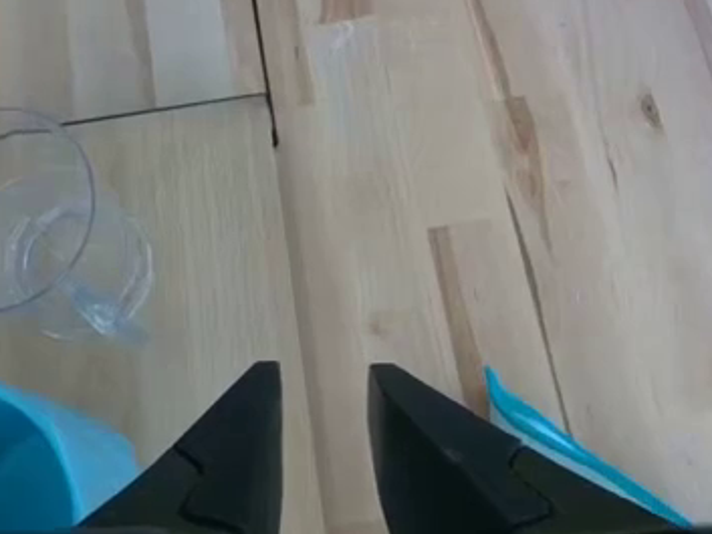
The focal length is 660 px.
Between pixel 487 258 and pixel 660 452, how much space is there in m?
0.12

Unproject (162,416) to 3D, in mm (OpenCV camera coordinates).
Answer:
(-83, 64, 274)

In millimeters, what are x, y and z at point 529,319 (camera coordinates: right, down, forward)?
(85, 26, 337)

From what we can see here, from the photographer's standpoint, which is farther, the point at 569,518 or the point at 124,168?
the point at 124,168

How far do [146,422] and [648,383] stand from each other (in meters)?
0.24

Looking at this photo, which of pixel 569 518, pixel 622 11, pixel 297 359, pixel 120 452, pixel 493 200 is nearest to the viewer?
pixel 569 518

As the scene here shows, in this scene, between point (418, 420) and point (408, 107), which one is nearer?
point (418, 420)

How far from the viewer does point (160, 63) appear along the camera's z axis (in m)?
0.37

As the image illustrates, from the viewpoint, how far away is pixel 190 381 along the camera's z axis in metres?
0.28

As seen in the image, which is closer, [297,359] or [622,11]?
[297,359]

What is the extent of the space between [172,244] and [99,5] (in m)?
0.18

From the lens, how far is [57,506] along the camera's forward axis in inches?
10.42

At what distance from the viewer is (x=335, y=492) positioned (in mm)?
312

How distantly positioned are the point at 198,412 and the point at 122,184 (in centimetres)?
11.2

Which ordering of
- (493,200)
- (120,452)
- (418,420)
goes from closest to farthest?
(418,420)
(120,452)
(493,200)

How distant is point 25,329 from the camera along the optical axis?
0.28 m

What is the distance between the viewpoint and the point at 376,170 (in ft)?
1.17

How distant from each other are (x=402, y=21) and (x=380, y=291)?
15.7 centimetres

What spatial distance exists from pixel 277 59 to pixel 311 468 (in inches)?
8.86

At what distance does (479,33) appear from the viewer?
0.38 metres

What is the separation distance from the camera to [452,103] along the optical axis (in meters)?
0.37

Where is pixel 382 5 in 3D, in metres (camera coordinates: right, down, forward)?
(0.014, -0.149, 0.382)

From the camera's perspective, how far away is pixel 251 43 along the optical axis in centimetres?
37.3
